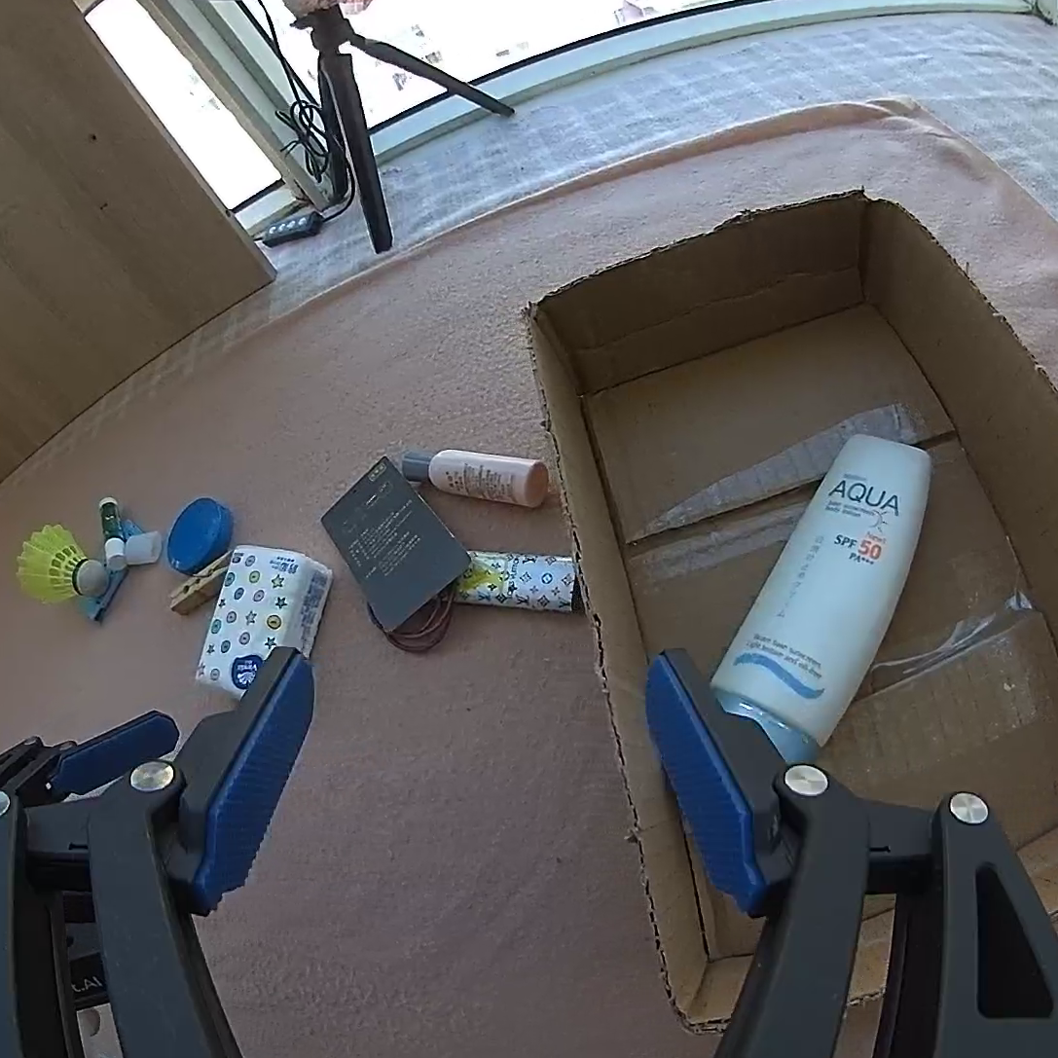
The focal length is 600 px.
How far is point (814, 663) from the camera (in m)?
0.156
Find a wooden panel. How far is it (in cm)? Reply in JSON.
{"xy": [17, 216], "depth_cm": 36.9}
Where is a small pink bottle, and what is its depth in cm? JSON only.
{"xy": [484, 476], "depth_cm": 26.0}
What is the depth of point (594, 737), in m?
0.208
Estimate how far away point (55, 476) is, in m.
0.517
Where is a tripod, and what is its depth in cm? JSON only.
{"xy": [347, 109], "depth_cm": 35.9}
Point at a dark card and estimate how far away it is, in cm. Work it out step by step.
Location: (391, 552)
Edge pixels: (354, 579), (434, 512)
Size in the image = √((434 − 354)² + (579 − 512)²) = 104 px
Physical size ≈ 5.0 cm
Depth = focal length × physical size / size in the image = 600 × 5.0 / 104 = 28.8 cm
